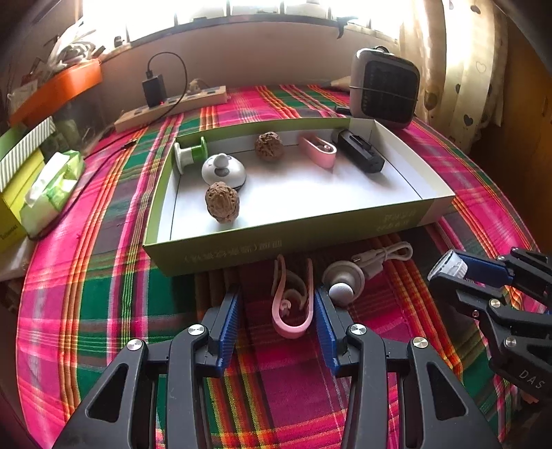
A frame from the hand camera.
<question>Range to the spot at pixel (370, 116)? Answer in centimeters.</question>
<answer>The spot at pixel (370, 116) sits about 27.8 cm away.</answer>
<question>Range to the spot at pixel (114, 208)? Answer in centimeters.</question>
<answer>The spot at pixel (114, 208) sits about 17.7 cm away.</answer>
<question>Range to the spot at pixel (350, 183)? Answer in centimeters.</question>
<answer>The spot at pixel (350, 183) sits about 18.9 cm away.</answer>
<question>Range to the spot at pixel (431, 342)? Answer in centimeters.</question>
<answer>The spot at pixel (431, 342) sits about 9.9 cm away.</answer>
